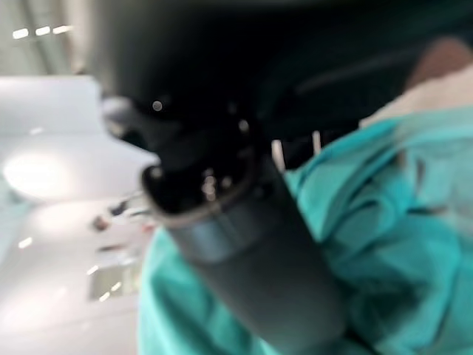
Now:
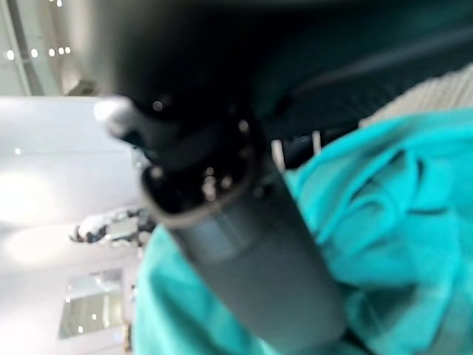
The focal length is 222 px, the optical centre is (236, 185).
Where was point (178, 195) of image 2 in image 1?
on the gripper
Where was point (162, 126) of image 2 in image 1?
on the gripper
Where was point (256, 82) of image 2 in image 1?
on the gripper
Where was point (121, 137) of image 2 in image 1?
on the gripper
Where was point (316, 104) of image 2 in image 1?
on the gripper
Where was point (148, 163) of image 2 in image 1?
on the gripper
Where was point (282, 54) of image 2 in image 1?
on the gripper
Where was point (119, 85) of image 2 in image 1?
on the gripper
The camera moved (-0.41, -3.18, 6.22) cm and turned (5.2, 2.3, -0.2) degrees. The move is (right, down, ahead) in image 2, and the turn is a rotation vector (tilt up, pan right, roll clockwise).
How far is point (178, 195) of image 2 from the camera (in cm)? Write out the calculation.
Match in image 1: it moves with the camera, so can't triangulate
Depth ≈ 8.3 cm
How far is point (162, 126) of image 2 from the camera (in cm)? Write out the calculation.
Match in image 1: it moves with the camera, so can't triangulate
Depth ≈ 7.6 cm
